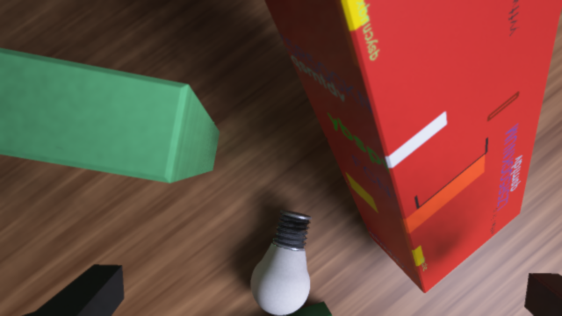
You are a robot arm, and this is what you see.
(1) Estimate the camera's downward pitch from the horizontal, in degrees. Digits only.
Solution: 84
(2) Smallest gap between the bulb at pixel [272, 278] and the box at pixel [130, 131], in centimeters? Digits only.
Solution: 2.8
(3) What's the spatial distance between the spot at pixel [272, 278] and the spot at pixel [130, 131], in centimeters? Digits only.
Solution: 9.1
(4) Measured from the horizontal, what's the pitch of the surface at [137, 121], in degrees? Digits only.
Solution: 0
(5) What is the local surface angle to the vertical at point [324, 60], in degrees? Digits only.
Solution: 0
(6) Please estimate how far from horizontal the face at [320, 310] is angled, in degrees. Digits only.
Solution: 90
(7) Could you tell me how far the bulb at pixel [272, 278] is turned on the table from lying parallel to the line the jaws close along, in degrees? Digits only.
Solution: 78
